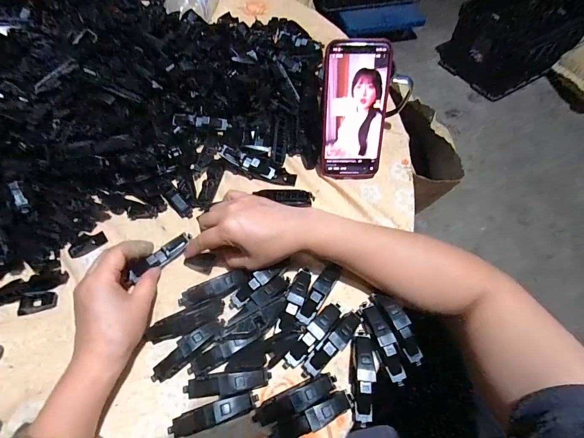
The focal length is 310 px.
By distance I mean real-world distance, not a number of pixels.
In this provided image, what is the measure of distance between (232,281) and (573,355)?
30.4 centimetres

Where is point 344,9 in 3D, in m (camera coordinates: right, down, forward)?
(0.270, -1.075, 1.598)

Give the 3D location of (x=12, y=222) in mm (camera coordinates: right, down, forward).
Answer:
(-310, 4, 345)

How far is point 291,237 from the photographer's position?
1.047 feet

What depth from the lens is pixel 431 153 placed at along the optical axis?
0.708m

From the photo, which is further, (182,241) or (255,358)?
(182,241)

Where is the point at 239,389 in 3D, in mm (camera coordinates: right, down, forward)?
(-48, 156, 284)

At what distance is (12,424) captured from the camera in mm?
285

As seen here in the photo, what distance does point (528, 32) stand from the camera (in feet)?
3.804

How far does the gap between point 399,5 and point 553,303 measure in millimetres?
1414

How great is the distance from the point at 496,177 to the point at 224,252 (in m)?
1.093

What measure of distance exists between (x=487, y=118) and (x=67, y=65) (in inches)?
56.22

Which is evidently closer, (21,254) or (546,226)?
(21,254)

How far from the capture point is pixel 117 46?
40.8 centimetres

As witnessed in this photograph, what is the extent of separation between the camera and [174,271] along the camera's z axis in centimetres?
36.4

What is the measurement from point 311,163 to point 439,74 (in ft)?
4.365

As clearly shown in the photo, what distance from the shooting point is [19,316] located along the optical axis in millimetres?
333

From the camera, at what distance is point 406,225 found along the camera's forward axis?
15.30 inches

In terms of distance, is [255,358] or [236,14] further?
[236,14]

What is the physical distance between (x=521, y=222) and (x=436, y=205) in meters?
0.301

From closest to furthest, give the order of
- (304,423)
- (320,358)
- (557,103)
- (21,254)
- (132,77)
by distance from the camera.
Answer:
(304,423) → (320,358) → (21,254) → (132,77) → (557,103)

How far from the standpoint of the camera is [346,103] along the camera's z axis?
0.377 metres

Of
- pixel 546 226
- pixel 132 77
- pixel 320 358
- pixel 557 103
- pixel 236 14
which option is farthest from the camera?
pixel 557 103
